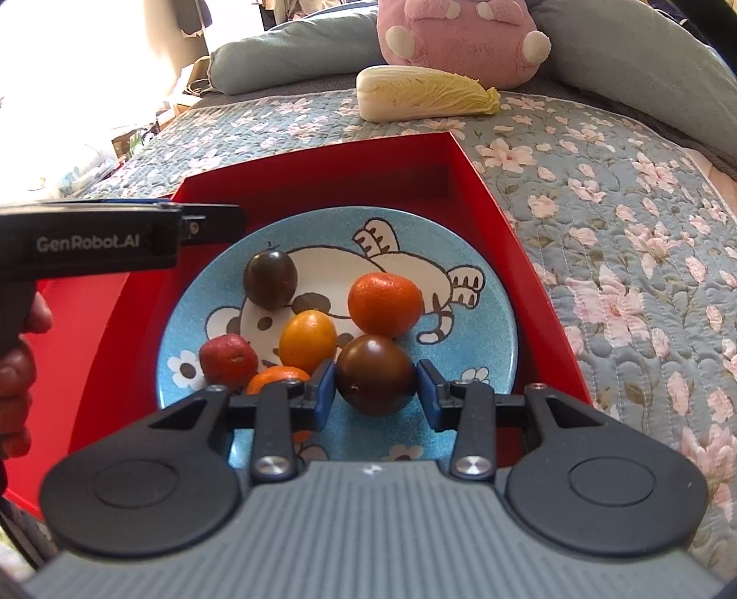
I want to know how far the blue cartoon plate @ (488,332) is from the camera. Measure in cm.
Approximately 17.2 cm
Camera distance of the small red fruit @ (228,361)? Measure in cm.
Approximately 16.9 cm
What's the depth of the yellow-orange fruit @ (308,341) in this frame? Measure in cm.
Approximately 17.2 cm
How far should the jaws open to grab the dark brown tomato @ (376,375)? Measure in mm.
Approximately 32 mm
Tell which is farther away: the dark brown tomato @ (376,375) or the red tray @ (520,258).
The red tray
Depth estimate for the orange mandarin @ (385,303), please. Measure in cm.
Approximately 17.7 cm
